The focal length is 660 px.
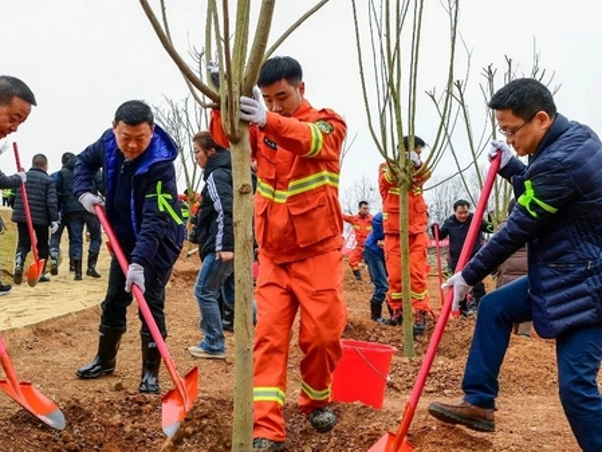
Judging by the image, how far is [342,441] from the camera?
324 centimetres

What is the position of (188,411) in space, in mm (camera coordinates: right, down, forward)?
(-544, 893, 3178)

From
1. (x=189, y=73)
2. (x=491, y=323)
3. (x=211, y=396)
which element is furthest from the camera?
(x=211, y=396)

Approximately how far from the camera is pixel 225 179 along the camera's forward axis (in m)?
5.26

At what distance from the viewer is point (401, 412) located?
3.77m

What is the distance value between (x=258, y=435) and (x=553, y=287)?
1456 millimetres

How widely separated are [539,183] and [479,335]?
2.53 feet

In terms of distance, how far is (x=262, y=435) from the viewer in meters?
3.06

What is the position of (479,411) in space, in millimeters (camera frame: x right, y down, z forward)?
(778, 809, 2919)

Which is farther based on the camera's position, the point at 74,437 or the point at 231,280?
the point at 231,280

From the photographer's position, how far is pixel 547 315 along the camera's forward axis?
2.67 meters

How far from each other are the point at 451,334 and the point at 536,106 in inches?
194

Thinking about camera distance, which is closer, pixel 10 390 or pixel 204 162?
pixel 10 390

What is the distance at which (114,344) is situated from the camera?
14.1 ft

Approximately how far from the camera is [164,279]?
13.6 ft

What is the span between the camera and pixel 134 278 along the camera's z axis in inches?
147

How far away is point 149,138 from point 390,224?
4.11 meters

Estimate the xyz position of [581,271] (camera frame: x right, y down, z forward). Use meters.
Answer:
(1.08, 0.18, 2.59)

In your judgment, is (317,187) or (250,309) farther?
(317,187)

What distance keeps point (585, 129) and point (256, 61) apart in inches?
53.2

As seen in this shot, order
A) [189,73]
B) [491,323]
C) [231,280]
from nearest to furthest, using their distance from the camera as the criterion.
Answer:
1. [189,73]
2. [491,323]
3. [231,280]

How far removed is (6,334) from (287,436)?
3.17 metres

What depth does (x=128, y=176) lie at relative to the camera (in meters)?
4.00
